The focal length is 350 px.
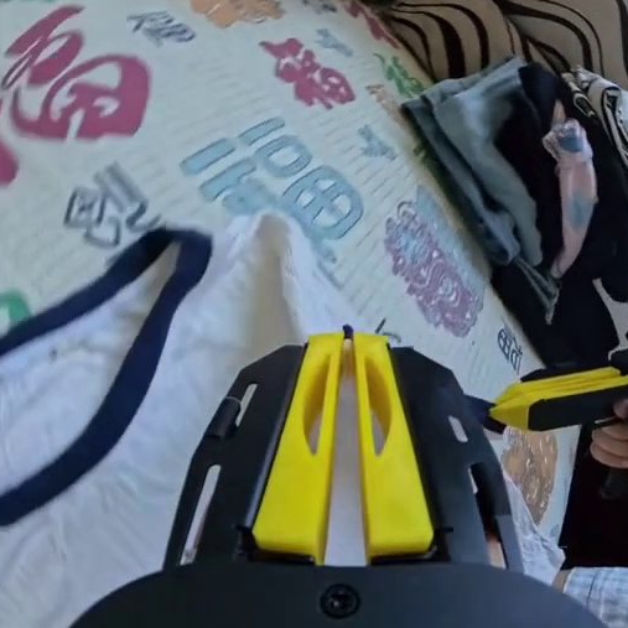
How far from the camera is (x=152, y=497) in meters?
0.194

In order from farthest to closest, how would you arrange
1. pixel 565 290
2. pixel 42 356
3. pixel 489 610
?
1. pixel 565 290
2. pixel 42 356
3. pixel 489 610

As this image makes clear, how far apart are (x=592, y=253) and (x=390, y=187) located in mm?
382

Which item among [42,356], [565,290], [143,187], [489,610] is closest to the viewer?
[489,610]

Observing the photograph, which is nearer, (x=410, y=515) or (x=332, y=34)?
(x=410, y=515)

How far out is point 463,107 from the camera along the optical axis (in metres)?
0.426

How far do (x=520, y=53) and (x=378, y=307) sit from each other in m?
0.682

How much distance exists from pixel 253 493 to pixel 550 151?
22.73 inches

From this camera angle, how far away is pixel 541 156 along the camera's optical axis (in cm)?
43.1

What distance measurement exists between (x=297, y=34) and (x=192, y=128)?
29.5 centimetres

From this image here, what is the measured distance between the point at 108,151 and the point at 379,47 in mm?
564

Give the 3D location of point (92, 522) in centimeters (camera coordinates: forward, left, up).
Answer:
(16.9, 14.1, -12.5)

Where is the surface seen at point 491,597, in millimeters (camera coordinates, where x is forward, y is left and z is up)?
(40, -28, -46)

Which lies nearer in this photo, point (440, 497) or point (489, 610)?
point (489, 610)

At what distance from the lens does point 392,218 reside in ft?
1.293

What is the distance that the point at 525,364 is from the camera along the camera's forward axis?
1.562 ft

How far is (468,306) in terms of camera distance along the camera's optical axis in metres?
0.426

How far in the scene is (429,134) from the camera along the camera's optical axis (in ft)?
1.590

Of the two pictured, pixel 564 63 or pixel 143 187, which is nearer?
pixel 143 187

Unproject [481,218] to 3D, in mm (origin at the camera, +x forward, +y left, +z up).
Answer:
(468, -244, 144)

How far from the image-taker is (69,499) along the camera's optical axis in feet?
0.547

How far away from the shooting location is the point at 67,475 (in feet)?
0.546

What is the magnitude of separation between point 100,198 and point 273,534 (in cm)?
26.1
